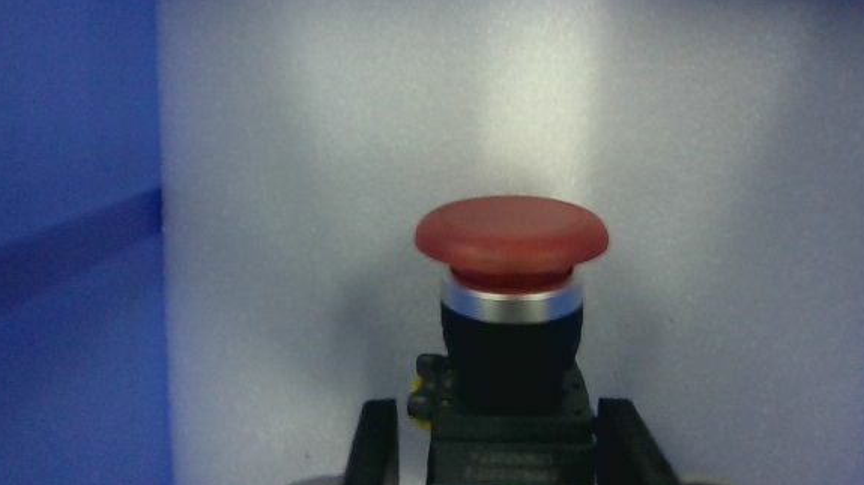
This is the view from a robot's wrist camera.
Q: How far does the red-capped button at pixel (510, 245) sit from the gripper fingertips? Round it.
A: The distance separating the red-capped button at pixel (510, 245) from the fingertips is 5 centimeters.
